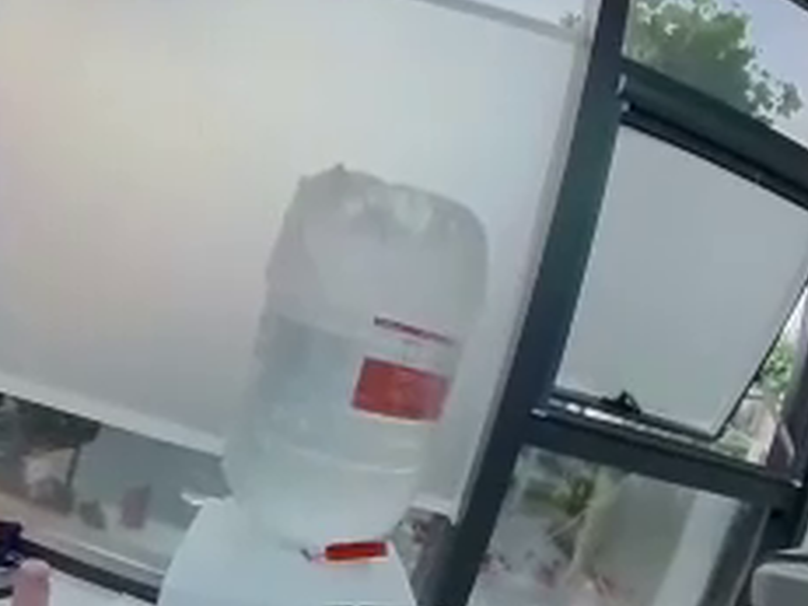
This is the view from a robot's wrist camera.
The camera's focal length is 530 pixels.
Width of the bottle near [355, 334] please.
=> around 0.229 metres
In the real world, how long is the bottle near [355, 334]?
=> around 0.417 metres
From this vantage point, how far off is the bottle near [355, 334]?
=> around 0.545 metres
